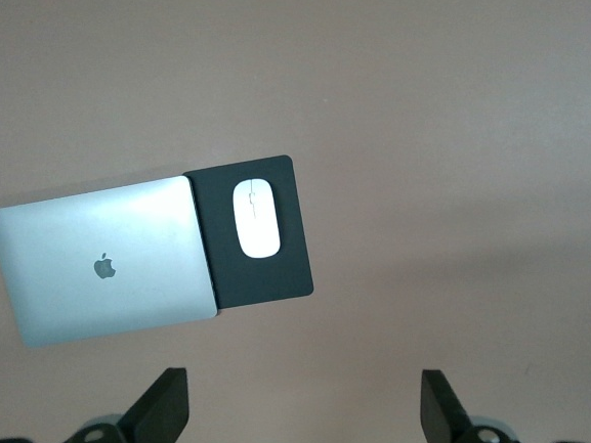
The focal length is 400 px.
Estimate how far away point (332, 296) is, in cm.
59.4
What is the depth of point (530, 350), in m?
0.605
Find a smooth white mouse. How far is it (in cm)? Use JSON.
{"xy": [257, 217], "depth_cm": 57.1}
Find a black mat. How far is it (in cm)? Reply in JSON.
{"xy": [275, 281], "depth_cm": 59.0}
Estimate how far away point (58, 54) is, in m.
0.549
